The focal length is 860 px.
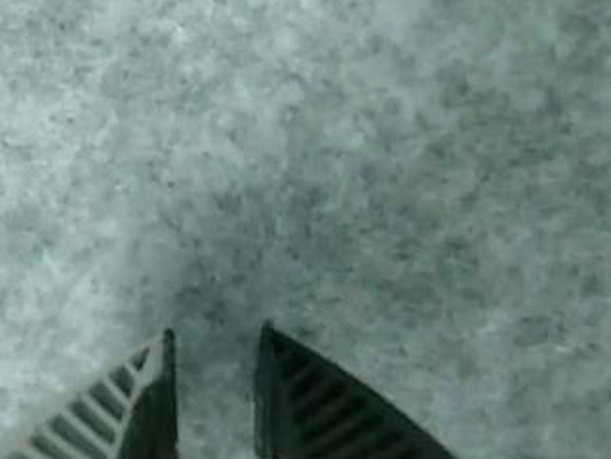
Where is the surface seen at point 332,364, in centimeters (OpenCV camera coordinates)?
(0.3, 1.7, 11.1)

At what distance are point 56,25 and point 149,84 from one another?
1.4cm

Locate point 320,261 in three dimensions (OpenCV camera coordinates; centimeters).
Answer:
(0.2, 0.4, 11.8)

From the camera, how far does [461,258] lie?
4.74 inches

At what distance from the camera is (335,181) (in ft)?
0.379

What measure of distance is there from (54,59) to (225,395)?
0.167 ft

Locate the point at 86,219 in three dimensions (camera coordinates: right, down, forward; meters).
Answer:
(-0.029, -0.001, 0.113)

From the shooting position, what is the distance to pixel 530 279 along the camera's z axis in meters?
0.122

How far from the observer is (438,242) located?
0.119 metres

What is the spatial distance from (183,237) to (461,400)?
1.79 inches

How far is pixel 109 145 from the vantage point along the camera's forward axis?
111 mm

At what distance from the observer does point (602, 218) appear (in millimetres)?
122

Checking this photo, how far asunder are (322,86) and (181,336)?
0.039 metres

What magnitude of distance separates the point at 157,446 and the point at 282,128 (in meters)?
0.043

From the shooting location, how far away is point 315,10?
11.0cm

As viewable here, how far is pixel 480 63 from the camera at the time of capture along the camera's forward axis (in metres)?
0.115

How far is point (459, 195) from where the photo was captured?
0.118m

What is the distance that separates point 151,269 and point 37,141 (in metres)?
0.023
